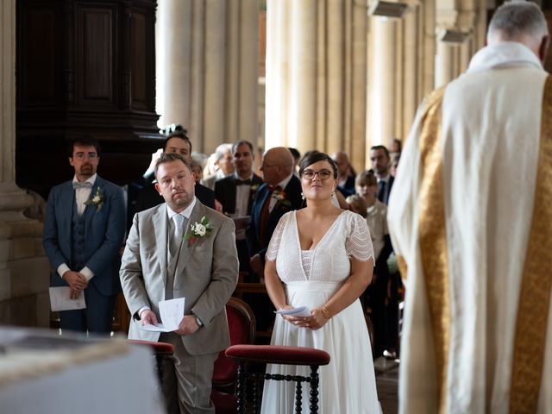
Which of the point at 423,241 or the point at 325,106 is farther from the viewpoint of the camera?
the point at 325,106

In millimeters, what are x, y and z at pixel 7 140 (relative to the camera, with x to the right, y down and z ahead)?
(-1779, -443, 7000)

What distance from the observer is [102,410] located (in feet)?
6.55

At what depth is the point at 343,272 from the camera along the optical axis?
19.5 ft

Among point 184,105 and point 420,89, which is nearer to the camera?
point 184,105

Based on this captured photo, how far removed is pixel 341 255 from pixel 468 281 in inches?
79.0

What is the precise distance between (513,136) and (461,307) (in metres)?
0.67

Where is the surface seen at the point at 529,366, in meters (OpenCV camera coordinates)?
(0.95, 0.60, 3.95)

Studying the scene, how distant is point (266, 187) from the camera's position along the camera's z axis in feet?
27.2

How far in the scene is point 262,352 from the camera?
5.28 meters

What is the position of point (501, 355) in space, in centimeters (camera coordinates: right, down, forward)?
(84, 55, 394)

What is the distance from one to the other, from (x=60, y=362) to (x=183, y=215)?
3892 mm

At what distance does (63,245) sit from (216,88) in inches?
269

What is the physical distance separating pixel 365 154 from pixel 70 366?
17.5 meters

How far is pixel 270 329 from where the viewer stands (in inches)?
295

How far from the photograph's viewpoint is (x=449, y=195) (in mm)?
4066

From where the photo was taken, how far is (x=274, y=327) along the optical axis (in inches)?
238

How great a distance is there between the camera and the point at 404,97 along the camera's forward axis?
23.7 metres

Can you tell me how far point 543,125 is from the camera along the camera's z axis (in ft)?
13.0

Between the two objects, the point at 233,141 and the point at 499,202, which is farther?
the point at 233,141

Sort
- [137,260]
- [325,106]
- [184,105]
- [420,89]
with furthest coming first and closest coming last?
[420,89], [325,106], [184,105], [137,260]

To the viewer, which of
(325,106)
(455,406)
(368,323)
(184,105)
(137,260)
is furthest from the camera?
(325,106)

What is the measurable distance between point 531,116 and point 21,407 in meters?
2.66
